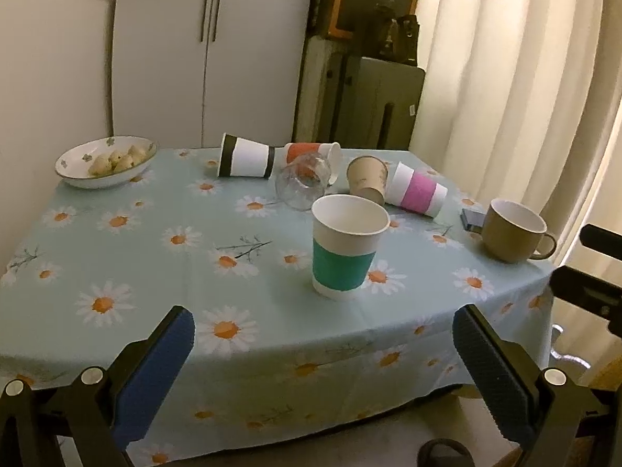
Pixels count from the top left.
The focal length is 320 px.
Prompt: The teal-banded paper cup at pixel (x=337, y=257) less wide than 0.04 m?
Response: No.

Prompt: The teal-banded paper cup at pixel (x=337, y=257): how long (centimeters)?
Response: Approximately 10.6 cm.

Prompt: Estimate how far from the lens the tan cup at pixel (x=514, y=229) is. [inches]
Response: Roughly 15.7 in.

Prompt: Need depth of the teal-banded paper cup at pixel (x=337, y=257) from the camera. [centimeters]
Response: Looks like 29.8 cm.

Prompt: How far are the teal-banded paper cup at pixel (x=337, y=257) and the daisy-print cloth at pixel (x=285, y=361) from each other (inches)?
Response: The distance is about 4.3 in.

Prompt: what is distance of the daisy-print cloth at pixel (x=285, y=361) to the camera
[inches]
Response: Roughly 10.9 in.

